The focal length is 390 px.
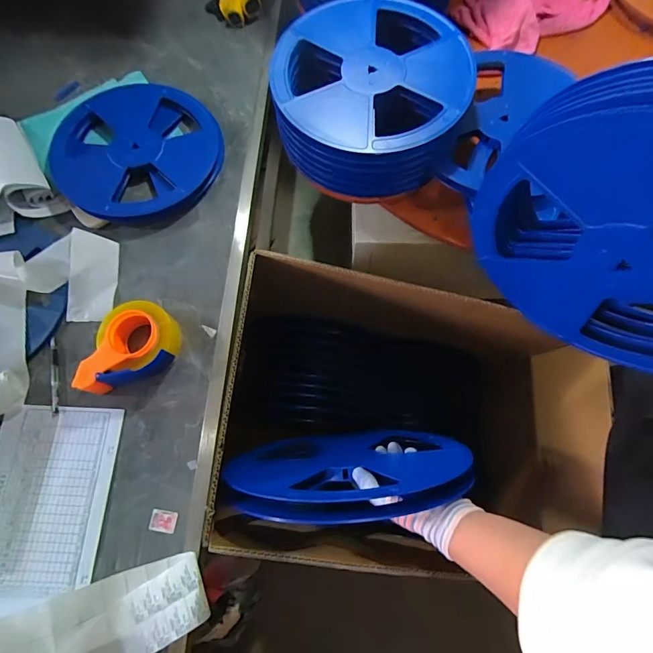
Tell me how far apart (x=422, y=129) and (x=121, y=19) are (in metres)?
1.24

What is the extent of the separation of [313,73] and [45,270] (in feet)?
2.00

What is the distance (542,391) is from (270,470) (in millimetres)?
526

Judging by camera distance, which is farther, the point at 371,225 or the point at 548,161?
the point at 371,225

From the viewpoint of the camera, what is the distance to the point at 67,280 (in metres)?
0.72

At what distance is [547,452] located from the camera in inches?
26.90

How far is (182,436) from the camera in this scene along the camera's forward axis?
652 mm

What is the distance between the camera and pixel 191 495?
0.62 m

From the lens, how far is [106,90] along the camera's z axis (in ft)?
2.78

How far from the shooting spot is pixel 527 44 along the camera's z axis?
817 millimetres

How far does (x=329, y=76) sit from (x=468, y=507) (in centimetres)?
70.0

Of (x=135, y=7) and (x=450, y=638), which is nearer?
(x=450, y=638)

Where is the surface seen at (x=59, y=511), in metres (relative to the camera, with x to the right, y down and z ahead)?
(-0.424, 0.293, 0.619)

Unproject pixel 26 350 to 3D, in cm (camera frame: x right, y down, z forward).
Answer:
(-52.1, 4.1, 67.8)

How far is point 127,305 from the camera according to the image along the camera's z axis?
2.180 feet

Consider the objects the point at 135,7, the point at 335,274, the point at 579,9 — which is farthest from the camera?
the point at 135,7

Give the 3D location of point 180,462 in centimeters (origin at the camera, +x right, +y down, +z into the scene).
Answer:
(-23.9, 22.3, 64.0)

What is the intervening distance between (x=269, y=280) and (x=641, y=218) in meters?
0.53

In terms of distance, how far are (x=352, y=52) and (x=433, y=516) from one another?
27.58 inches

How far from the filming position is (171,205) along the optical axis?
0.74 metres

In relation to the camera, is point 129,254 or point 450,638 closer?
point 129,254

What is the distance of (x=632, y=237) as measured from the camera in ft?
1.19

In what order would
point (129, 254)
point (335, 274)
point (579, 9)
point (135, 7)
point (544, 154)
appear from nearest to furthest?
1. point (544, 154)
2. point (335, 274)
3. point (129, 254)
4. point (579, 9)
5. point (135, 7)
